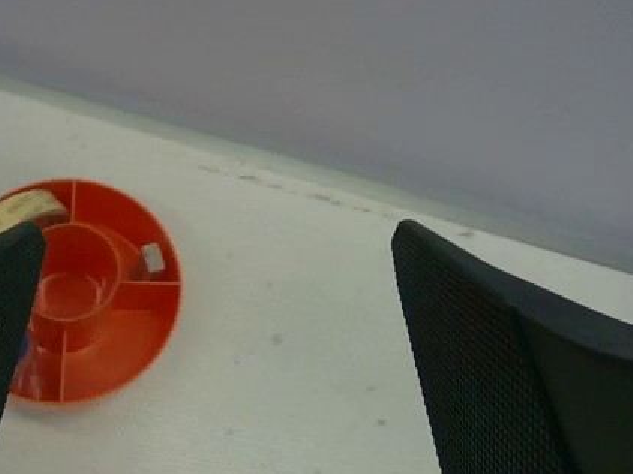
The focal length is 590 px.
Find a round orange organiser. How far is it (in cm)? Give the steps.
Location: (108, 291)
Edges: (49, 181), (114, 390)
Apparent span = sqrt((114 - 49)^2 + (390 - 181)^2) = 219 px
Real span: about 14.4 cm
Depth = focal length * real span / apparent span = 590 * 14.4 / 219 = 38.8 cm
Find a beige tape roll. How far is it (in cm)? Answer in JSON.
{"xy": [35, 204], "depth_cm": 36.6}
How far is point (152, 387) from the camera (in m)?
0.443
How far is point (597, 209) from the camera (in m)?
0.587
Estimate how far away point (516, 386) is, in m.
0.091
